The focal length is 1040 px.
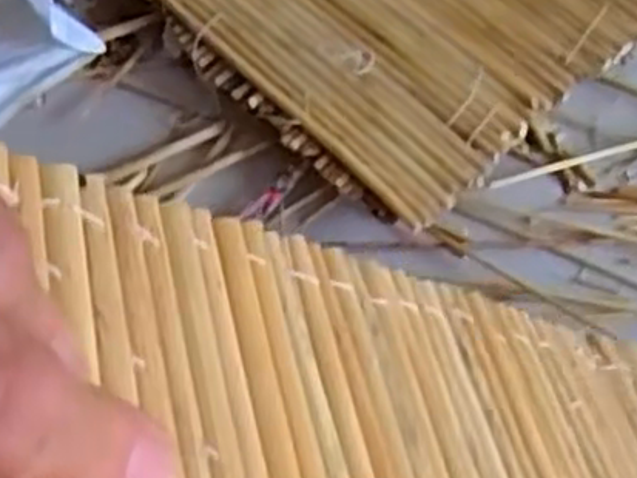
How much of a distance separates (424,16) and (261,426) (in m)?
0.718

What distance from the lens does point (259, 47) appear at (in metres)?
0.887

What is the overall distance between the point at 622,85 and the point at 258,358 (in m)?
0.745

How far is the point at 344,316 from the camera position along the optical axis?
0.825ft

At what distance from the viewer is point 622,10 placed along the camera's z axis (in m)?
0.874

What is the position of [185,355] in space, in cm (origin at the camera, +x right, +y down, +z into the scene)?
(-2.6, 2.2, 20.4)

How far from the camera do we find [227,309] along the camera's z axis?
8.66 inches

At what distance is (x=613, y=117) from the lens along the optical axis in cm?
86.8

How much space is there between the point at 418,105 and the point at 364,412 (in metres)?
0.627

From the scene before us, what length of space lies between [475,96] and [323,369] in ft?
2.072

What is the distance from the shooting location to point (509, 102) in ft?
2.738

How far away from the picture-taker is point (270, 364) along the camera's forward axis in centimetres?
22.2

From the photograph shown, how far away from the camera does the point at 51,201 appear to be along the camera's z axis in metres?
0.198

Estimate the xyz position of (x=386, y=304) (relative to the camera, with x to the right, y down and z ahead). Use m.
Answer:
(0.017, 0.016, 0.267)

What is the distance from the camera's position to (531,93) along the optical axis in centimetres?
84.0

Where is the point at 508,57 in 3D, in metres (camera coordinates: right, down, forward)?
(0.158, -0.152, 0.856)

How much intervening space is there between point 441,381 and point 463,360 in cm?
1.8
